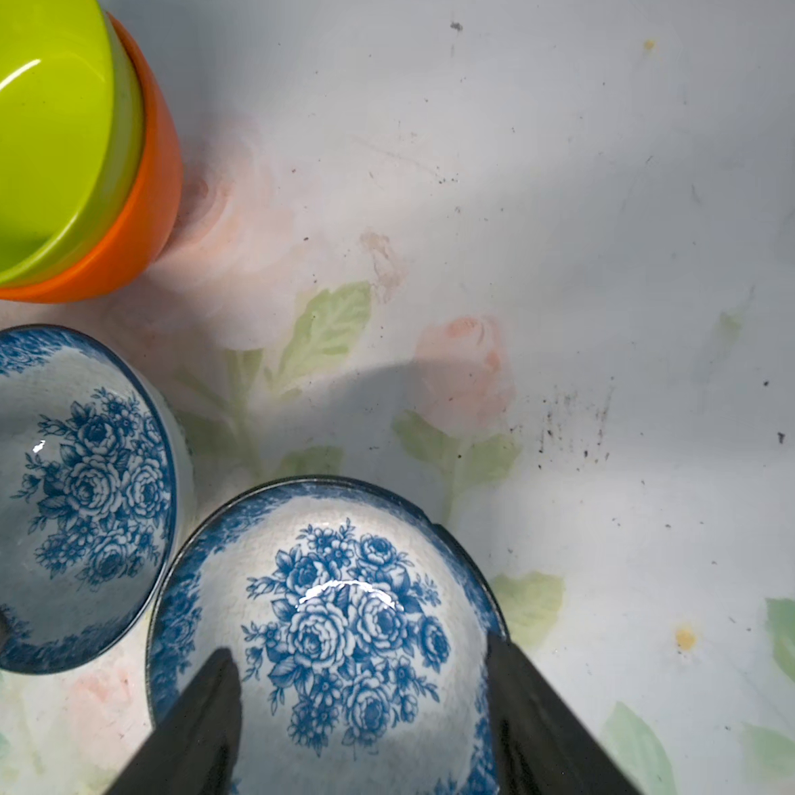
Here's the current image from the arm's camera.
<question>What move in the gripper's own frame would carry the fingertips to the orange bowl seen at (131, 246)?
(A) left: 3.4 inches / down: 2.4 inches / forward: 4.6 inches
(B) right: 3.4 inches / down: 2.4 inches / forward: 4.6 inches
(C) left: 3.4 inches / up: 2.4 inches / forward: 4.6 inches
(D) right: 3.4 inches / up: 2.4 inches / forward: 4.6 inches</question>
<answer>(C)</answer>
